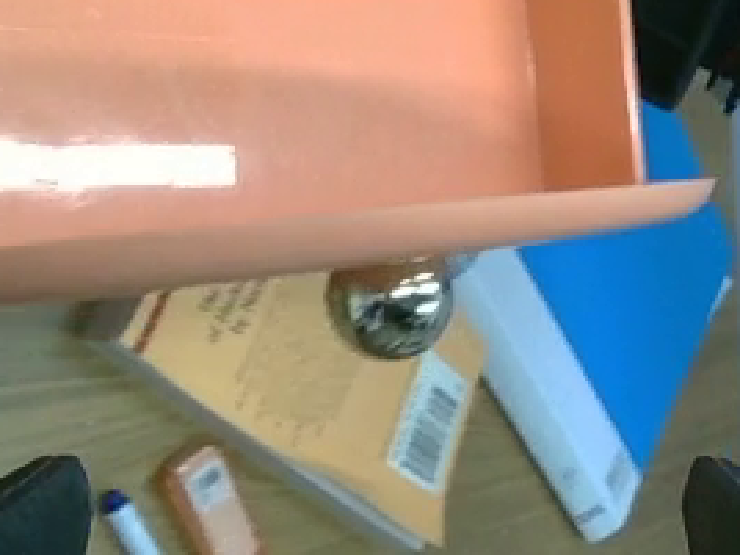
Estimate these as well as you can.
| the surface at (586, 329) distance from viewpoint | 22.7 inches |
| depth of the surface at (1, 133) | 6.8 inches |
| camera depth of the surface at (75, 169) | 7.1 inches |
